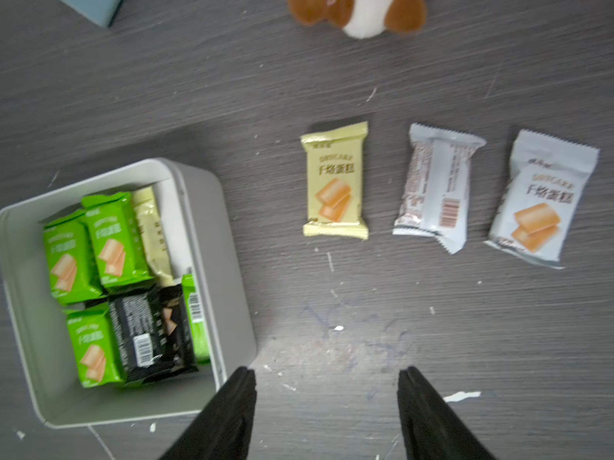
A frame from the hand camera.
Do you know how far the fingertips are from the pale yellow packet? Roughly is fine. Answer in a sentence.
Answer: From the end effector fingertips to the pale yellow packet it is 9 inches.
Quick one: is the box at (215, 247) leftward of the tool tip?
Answer: Yes
How far past the fingertips, in the pointing direction, is the box? Roughly is fine. Answer in a sentence.
Answer: In the gripper's forward direction, the gap from the tips to the box measures 5 inches.
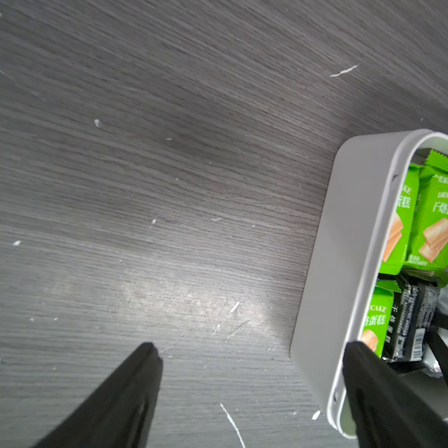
Do you know how far the fingertips are from the cookies at (440, 221)? Roughly is fine. Answer in a sentence.
Answer: From the end effector fingertips to the cookies at (440, 221) it is 7 inches.
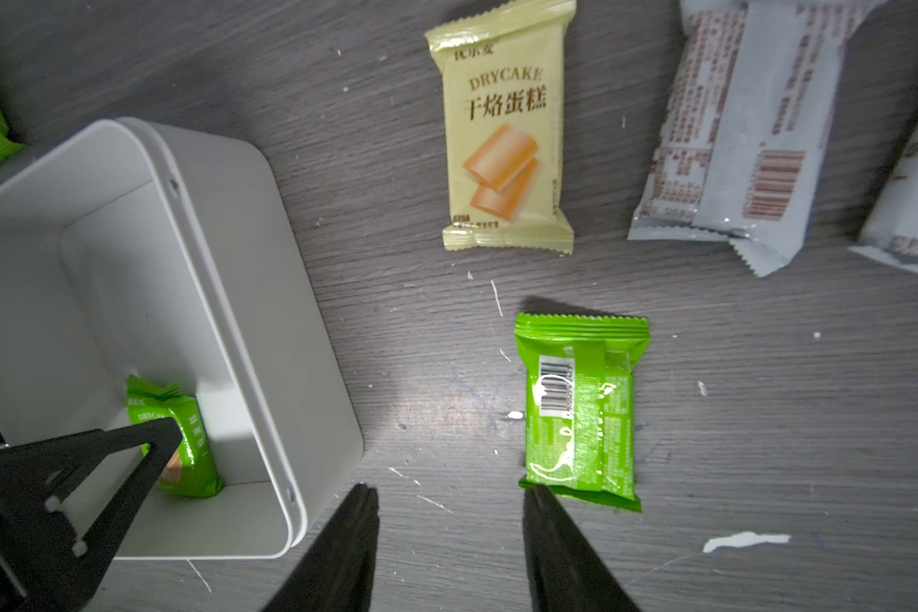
Do you know how far the fingertips are from the pale yellow packet at (506, 129)? Roughly is fine. Answer in a sentence.
Answer: From the end effector fingertips to the pale yellow packet at (506, 129) it is 5 inches.
